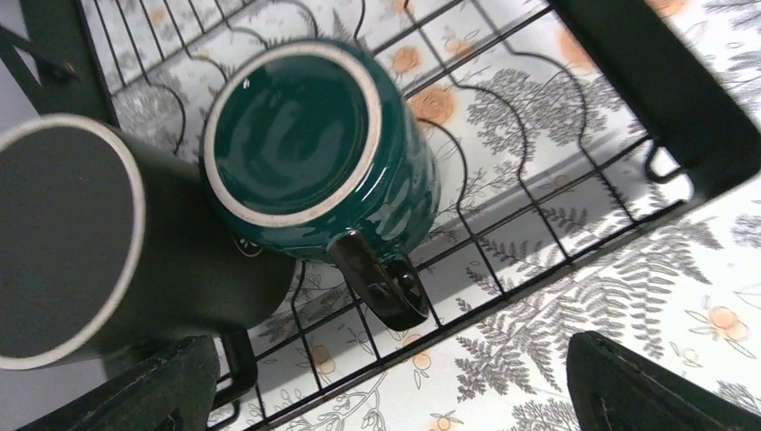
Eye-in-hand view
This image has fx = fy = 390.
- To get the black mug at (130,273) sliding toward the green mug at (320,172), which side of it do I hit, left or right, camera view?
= left
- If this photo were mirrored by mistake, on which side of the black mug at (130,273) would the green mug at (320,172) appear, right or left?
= left
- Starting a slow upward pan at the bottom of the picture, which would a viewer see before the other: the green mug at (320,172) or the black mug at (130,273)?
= the black mug
